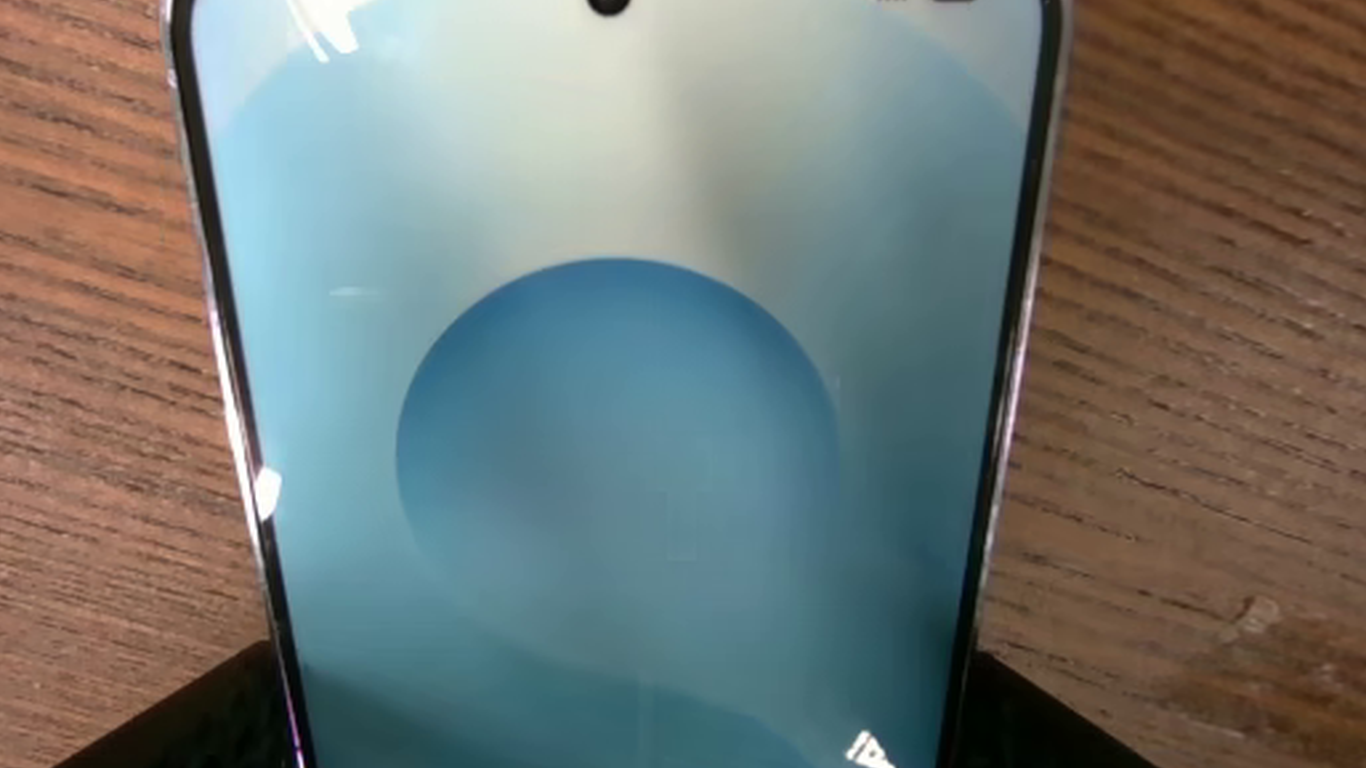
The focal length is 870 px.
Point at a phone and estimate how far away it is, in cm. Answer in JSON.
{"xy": [617, 155], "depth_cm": 6.8}
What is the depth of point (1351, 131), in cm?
7.7
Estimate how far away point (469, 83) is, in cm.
6.6
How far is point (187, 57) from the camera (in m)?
0.067
